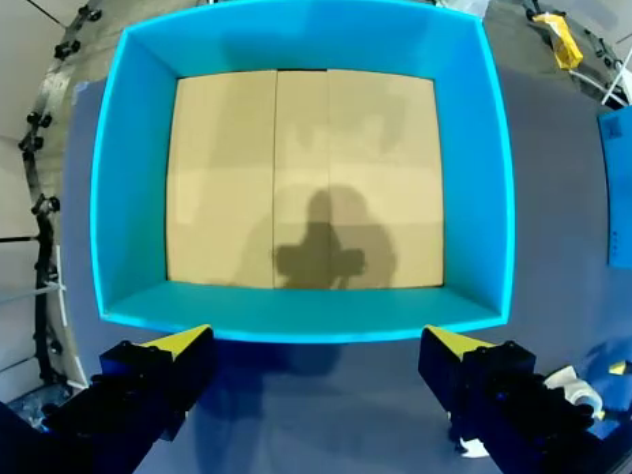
The camera sees point (139, 14) at a depth of 108 cm.
Between point (365, 401) and point (477, 0), the one that lies farther from the camera is point (477, 0).
In the real scene, point (477, 0) and point (139, 14) are separated by 188 cm, point to point.
The distance separating point (365, 401) and point (436, 155) is roughly 35 cm.
The front-to-back separation from point (493, 307) back to point (180, 183) is 12 cm.
The camera sees point (407, 21) at a depth of 22 cm.
Point (436, 155) is at a depth of 33 cm.
